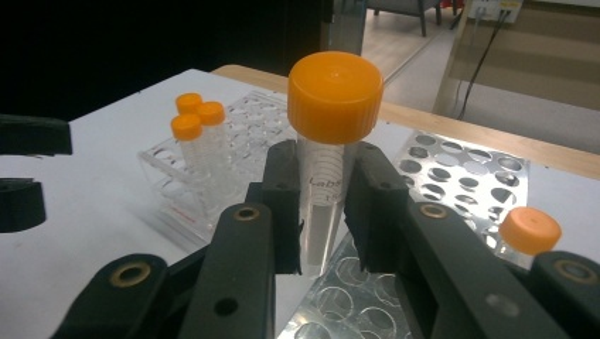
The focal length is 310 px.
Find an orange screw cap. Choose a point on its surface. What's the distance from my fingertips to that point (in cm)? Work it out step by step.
Where the fingertips would meet: at (323, 193), depth ≈ 11.2 cm
Orange screw cap: at (186, 126), depth ≈ 21.5 cm
Ahead = object depth − fingertip depth = 21.5 − 11.2 = 10.3 cm
Right of the fingertips ≈ -8.8 cm
Down from the fingertips ≈ -3.9 cm
Straight-line distance = √(ahead² + right² + down²) = √(10.3² + (-8.8)² + (-3.9)²) = 14.1 cm
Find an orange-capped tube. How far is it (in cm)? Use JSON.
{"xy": [336, 81], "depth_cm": 6.0}
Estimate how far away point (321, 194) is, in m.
0.084
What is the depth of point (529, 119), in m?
1.748
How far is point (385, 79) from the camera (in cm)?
227.2
